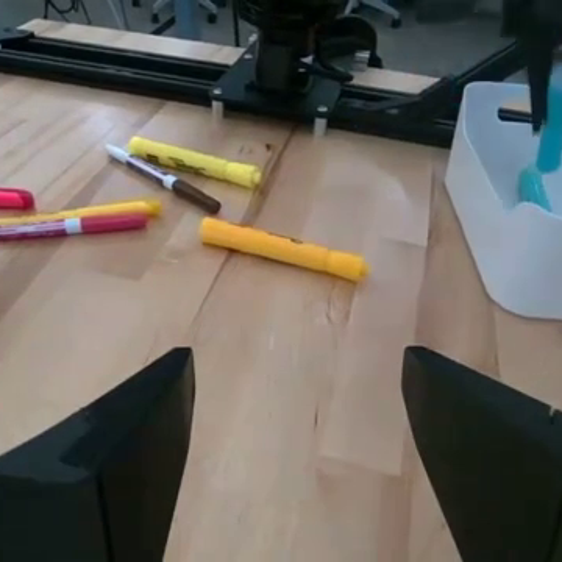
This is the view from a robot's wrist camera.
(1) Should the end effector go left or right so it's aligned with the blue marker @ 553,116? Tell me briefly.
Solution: right
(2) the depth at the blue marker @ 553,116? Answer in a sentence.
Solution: The camera is 32.2 centimetres from the blue marker @ 553,116.
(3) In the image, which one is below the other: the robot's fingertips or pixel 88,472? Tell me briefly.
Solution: In the image, pixel 88,472 is below the robot's fingertips.
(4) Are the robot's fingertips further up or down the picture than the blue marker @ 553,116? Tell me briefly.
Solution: The robot's fingertips are further down in the picture.
